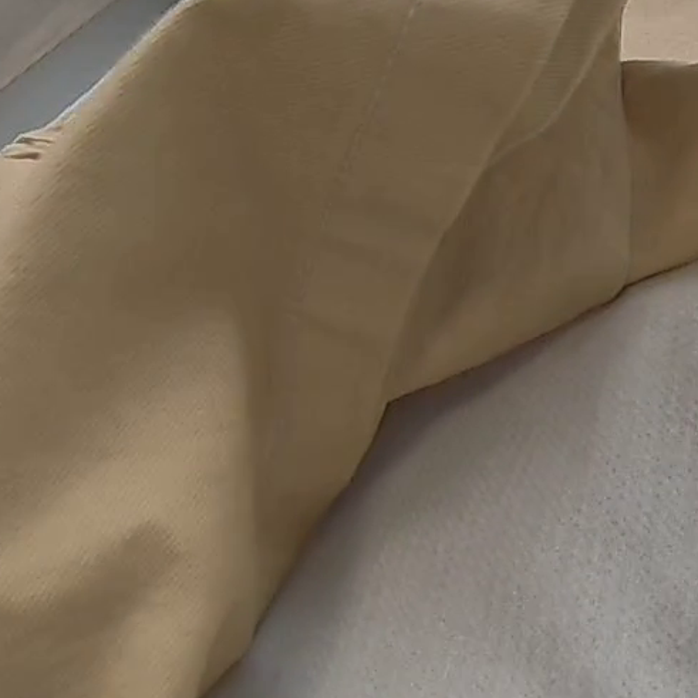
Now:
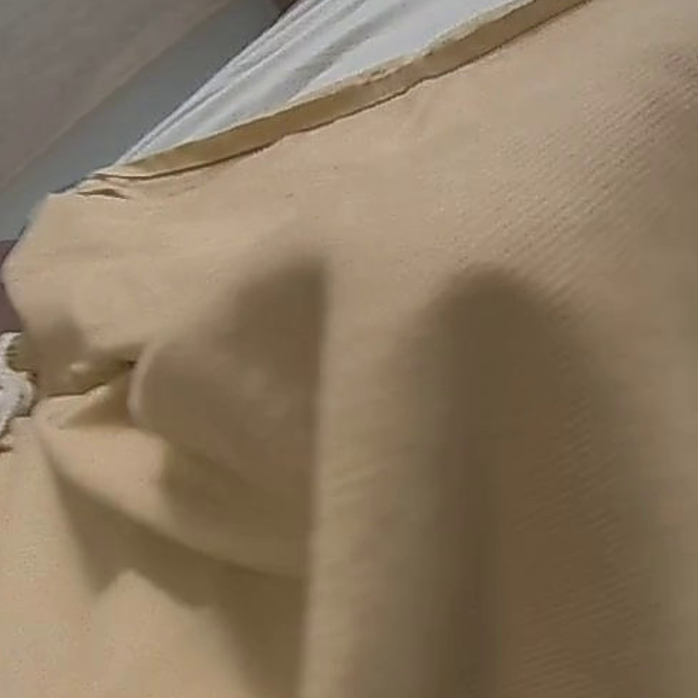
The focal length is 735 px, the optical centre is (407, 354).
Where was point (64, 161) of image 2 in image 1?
out of view
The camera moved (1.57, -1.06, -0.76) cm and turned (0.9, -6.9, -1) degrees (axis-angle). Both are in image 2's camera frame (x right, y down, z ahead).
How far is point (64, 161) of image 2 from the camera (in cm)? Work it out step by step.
Match in image 1: out of view, so can't triangulate
Estimated depth ≈ 100.5 cm
